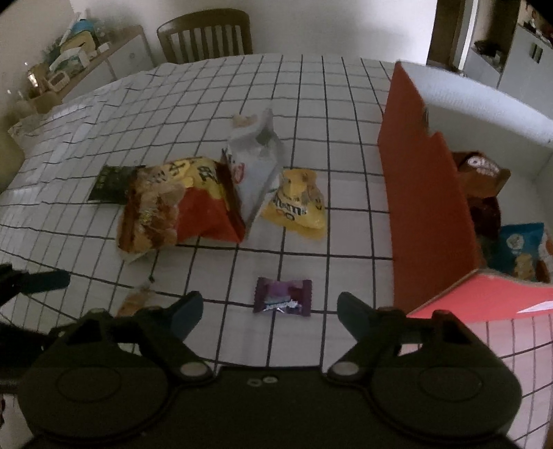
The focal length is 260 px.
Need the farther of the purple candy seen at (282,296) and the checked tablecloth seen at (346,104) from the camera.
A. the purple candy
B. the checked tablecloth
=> B
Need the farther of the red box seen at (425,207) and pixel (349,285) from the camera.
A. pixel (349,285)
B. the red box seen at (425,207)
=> A
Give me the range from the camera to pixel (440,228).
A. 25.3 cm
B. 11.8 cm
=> B
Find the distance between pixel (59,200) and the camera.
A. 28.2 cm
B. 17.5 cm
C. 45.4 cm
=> A
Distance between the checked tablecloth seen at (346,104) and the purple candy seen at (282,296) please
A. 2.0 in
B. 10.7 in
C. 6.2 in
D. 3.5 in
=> B
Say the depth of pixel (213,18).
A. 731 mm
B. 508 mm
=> A
